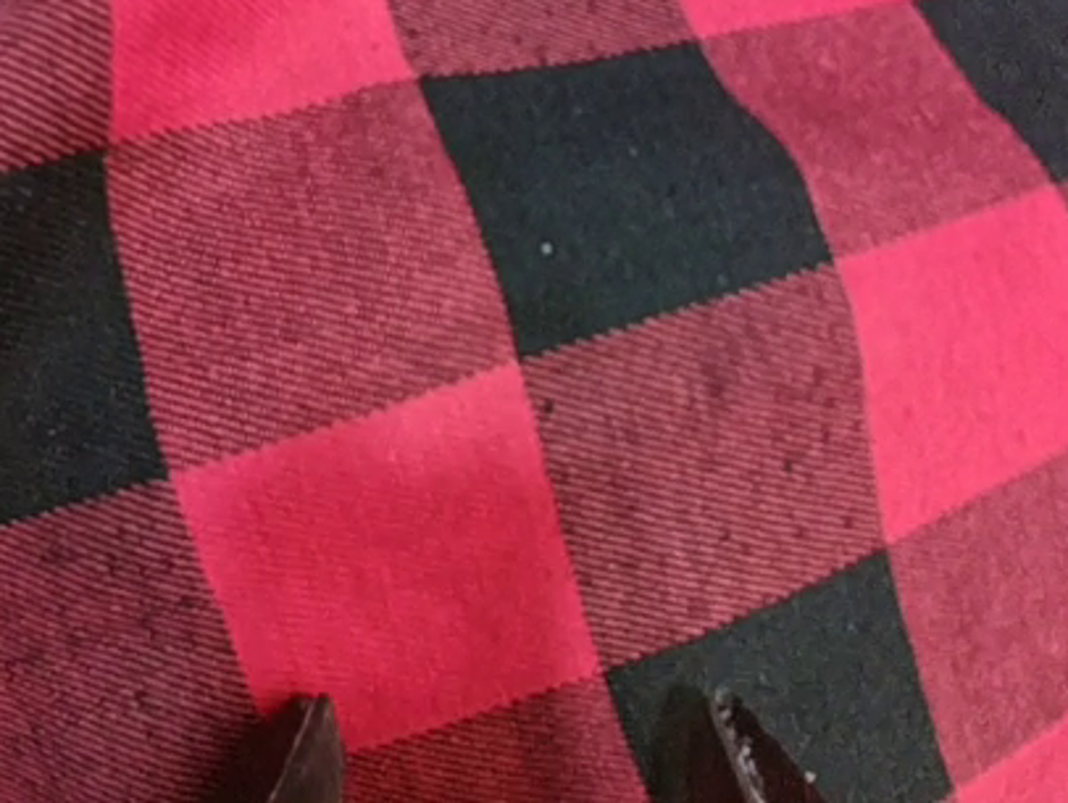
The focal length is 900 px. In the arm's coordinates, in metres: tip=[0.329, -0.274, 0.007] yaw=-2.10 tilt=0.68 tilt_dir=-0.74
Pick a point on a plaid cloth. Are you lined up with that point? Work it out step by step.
Plaid cloth: pixel (485, 201)
Where the gripper would land if lowered straight down: (515, 742)
Gap right in the picture ≈ -0.004 m
Gap up in the picture ≈ 0.062 m
Picture right, in the arm's axes = (cos(yaw), sin(yaw)) = (cos(-2.10), sin(-2.10)) = (-0.505, -0.863)
Picture up, in the arm's axes = (-sin(yaw), cos(yaw)) = (0.863, -0.505)
Move = gap right · picture right + gap up · picture up = -0.004 · (-0.505, -0.863) + 0.062 · (0.863, -0.505) = (0.056, -0.028) m
New position = tip + move = (0.329, -0.274) + (0.056, -0.028) = (0.385, -0.302) m
Distance to move = √(0.056² + (-0.028)²) = 0.063 m
Lined up (within 0.02 m)? 0.063 ≥ 0.02, so no
